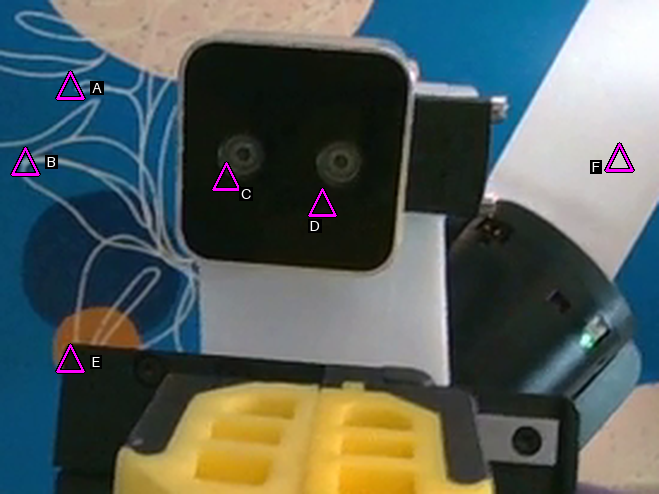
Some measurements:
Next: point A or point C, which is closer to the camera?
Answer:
That's point C.
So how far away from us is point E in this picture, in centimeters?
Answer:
Looks like 17.6 centimetres.
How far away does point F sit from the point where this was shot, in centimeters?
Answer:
Somewhere near 69.7 centimetres.
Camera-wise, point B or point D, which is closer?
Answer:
The closer one is point D.
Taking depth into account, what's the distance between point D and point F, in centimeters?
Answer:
That's roughly 56.8 centimetres.
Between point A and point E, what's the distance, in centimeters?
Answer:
49.1 centimetres
